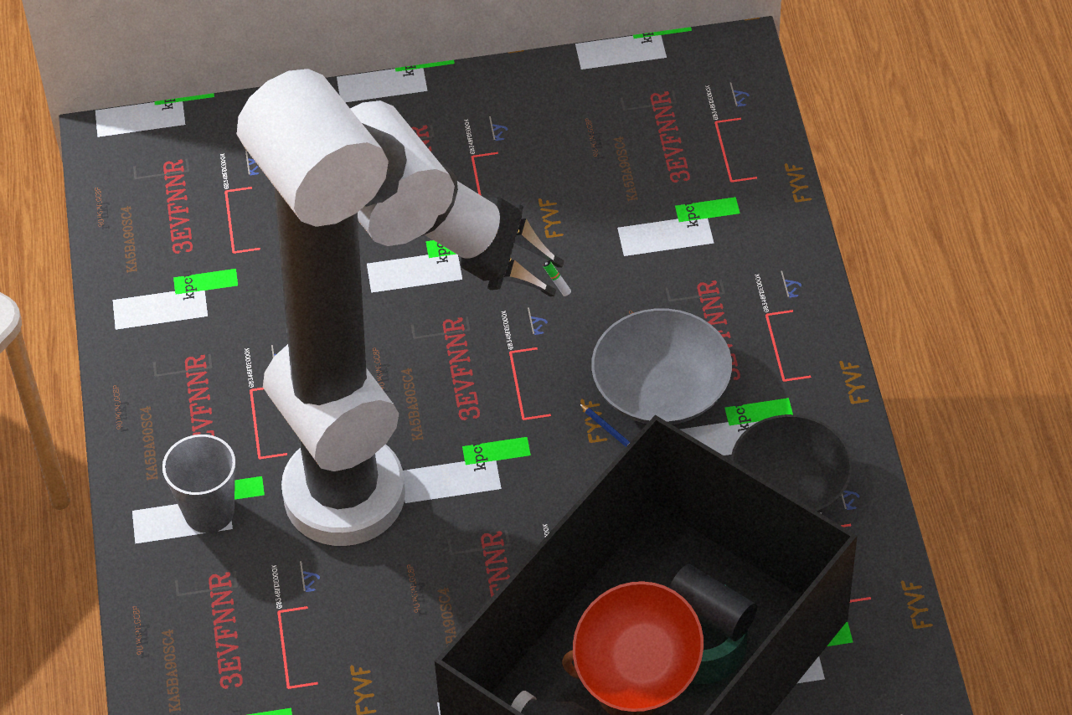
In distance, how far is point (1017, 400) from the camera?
4.371 metres

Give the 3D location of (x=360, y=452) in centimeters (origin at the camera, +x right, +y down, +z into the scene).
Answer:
(-18.9, 10.2, 309.4)

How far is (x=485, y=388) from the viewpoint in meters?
3.332

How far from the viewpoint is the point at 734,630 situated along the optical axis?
3030 mm

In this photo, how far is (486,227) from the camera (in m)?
3.063

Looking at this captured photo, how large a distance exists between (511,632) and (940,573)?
130.0cm

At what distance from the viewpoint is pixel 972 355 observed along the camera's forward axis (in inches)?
174.17

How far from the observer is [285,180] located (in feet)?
8.958

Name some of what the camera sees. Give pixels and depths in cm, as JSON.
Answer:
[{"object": "cup", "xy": [202, 480], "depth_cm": 323.8}, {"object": "bowl", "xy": [662, 365], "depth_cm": 333.9}]

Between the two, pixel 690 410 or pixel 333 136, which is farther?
pixel 690 410

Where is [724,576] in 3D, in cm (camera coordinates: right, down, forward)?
(20.8, 24.1, 316.7)

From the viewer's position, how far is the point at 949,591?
4.173m

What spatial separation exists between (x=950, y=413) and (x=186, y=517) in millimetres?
1540

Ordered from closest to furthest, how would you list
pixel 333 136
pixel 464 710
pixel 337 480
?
pixel 333 136, pixel 464 710, pixel 337 480

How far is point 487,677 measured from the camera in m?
3.054

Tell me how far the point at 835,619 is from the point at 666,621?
203 millimetres

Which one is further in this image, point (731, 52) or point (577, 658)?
point (731, 52)

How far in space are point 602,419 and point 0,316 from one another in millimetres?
1047
